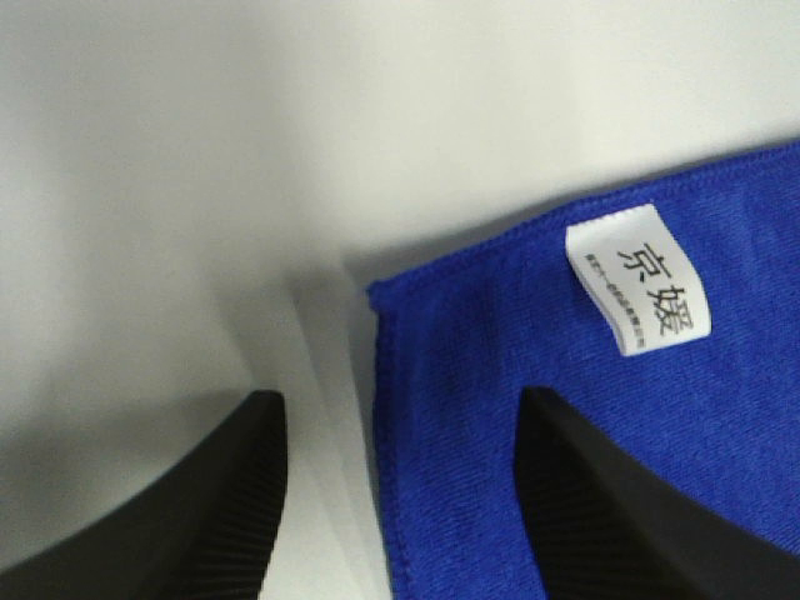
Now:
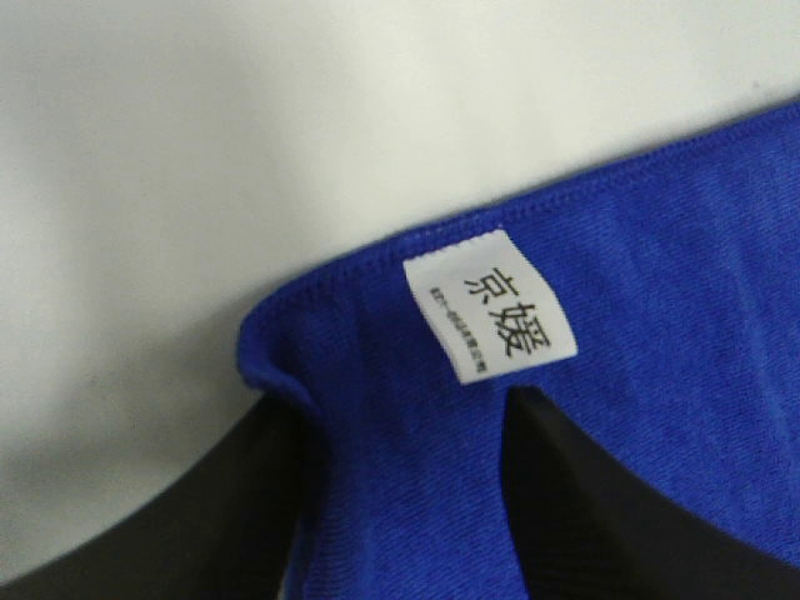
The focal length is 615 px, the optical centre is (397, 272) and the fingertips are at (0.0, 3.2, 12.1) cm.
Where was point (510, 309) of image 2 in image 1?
[665, 291]
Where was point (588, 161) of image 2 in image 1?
[725, 148]
